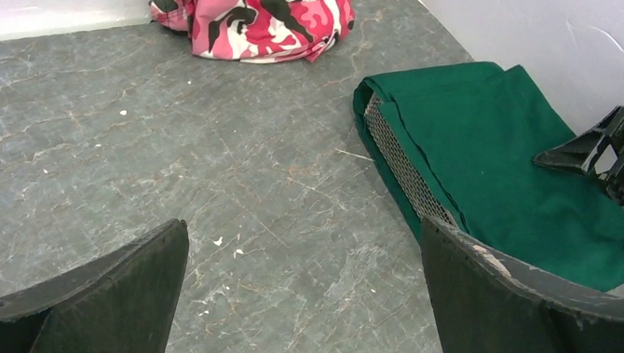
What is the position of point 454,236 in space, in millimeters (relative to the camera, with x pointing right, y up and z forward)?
(43, -18, 120)

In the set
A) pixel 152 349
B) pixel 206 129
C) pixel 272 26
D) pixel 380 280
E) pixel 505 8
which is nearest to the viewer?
pixel 152 349

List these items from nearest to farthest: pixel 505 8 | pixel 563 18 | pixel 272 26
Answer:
pixel 272 26 < pixel 563 18 < pixel 505 8

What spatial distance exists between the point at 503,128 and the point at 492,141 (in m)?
0.031

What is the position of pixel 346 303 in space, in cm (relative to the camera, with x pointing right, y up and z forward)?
(3.8, -13.9, 44.3)

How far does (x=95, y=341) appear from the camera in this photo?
8.3 centimetres

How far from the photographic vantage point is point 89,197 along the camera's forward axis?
41.8 cm

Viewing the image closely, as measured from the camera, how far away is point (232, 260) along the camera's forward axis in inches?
16.91

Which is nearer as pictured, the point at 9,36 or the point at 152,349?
the point at 152,349

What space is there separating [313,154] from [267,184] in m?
0.082

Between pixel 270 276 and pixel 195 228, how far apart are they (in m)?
0.097

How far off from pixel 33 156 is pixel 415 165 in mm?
425

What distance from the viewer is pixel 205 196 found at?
45.8 cm

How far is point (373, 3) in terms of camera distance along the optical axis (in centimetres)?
77.7

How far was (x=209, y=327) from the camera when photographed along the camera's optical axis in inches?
15.28

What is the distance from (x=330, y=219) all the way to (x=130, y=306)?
39.9 cm

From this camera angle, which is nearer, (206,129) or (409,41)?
(206,129)

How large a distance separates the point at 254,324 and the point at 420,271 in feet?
0.698

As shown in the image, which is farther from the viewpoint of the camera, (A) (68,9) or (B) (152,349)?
(A) (68,9)

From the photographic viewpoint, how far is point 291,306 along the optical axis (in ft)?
1.388

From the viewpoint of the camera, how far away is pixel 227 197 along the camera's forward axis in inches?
18.35

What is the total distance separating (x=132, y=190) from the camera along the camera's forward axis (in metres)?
0.436

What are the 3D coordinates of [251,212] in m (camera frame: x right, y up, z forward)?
(-0.070, -0.042, 0.466)
